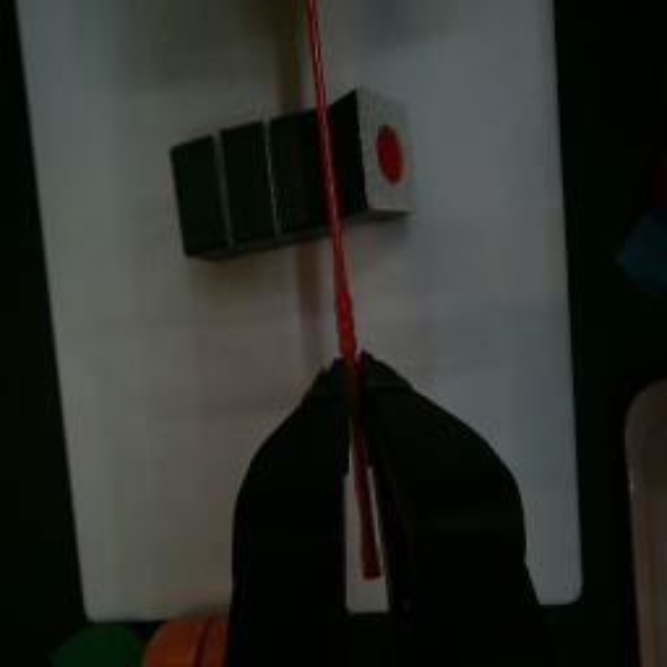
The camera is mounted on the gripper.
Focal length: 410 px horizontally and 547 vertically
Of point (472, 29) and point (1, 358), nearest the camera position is point (472, 29).
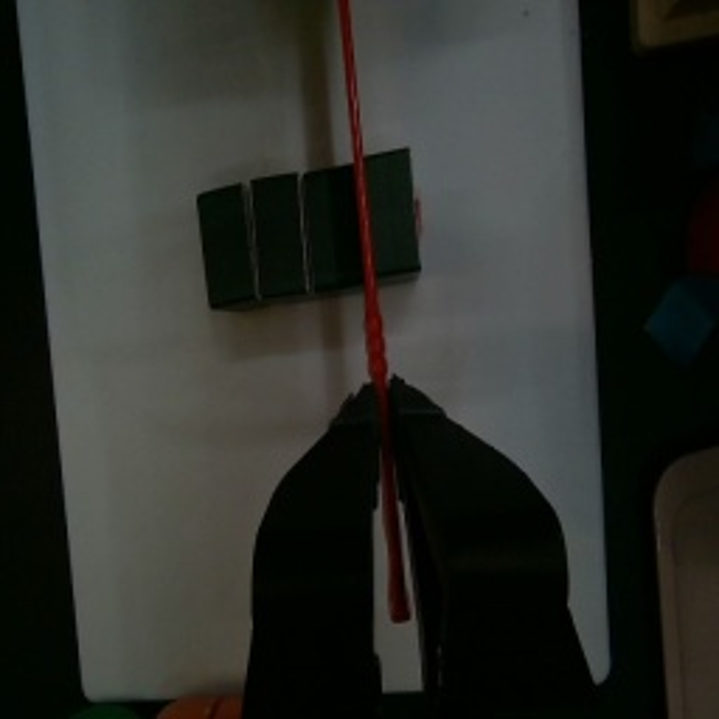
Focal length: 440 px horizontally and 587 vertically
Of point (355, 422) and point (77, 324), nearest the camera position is point (355, 422).
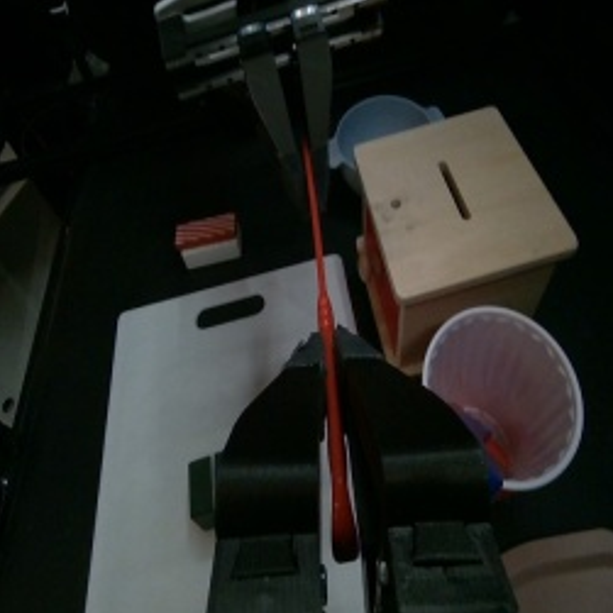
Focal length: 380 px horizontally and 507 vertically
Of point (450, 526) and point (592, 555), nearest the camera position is point (450, 526).
